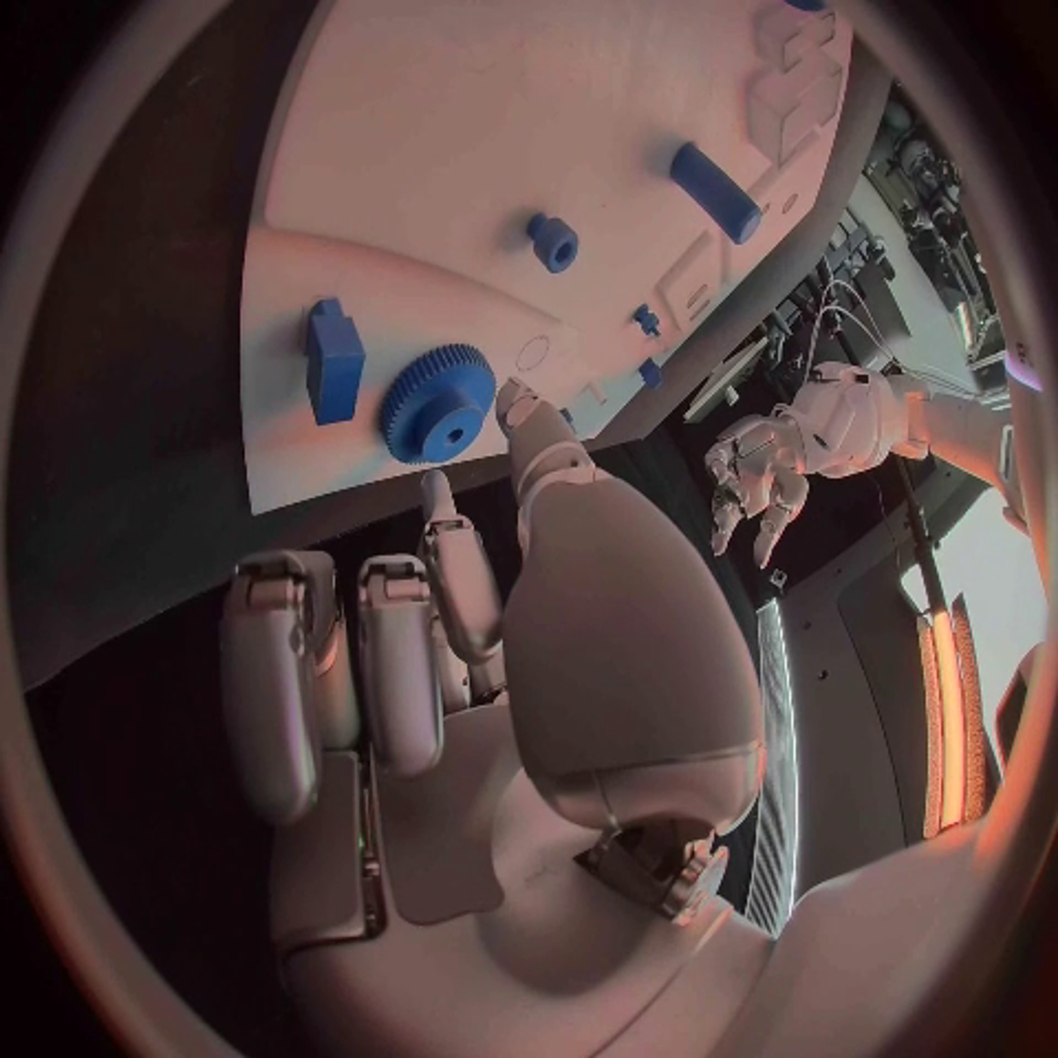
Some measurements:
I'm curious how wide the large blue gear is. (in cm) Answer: 5.6
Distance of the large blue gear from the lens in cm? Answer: 12.4
